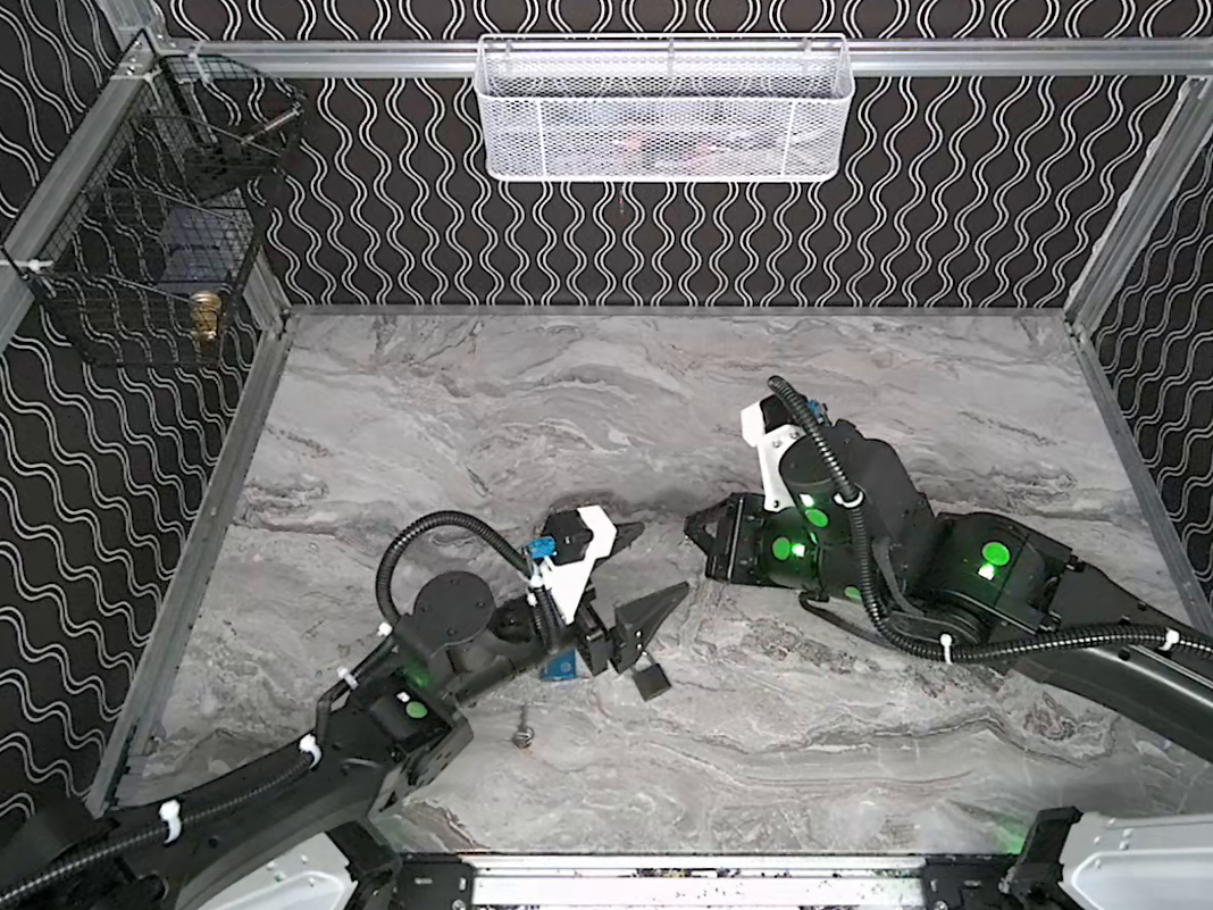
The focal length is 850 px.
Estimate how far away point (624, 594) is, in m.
0.946
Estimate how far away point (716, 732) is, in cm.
85.6
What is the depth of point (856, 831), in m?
0.802
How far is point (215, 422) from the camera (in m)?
1.107
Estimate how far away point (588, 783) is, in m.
0.830
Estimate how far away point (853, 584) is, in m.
0.528
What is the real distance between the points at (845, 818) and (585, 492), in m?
0.449
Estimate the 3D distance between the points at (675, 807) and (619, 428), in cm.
45.5
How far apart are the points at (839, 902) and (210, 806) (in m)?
0.555
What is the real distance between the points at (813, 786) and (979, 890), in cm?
16.2
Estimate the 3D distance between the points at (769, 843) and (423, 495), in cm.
54.4
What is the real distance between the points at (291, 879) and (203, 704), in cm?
34.8
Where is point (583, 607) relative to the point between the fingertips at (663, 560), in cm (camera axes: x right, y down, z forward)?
-6.5, 2.1, -7.8
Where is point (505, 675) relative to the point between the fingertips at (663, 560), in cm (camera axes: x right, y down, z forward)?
-12.5, 7.5, -7.5
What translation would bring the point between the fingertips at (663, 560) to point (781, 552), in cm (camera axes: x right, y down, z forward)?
7.7, -3.2, -14.3
